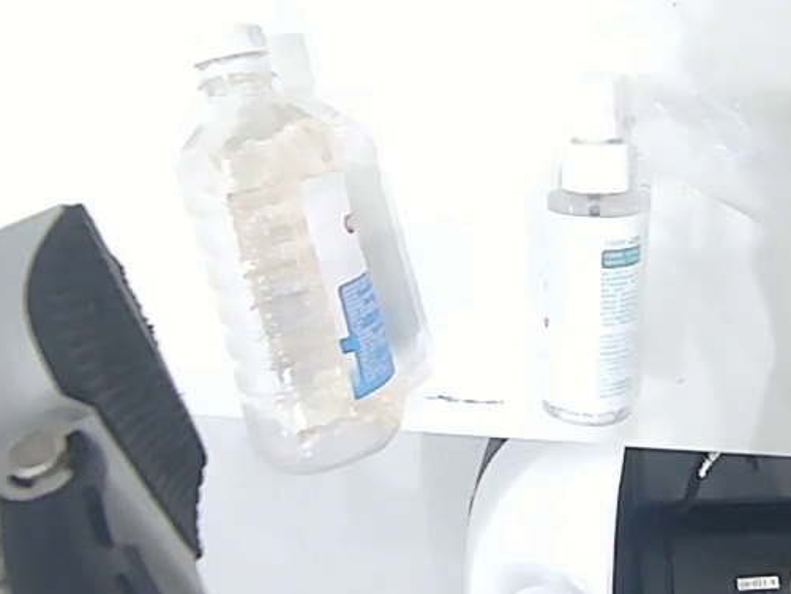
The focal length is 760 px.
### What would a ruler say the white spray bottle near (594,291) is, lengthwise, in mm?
Around 141 mm long.

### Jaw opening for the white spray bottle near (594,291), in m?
About 0.042 m across.

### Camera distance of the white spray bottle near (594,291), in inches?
That's 11.8 in.

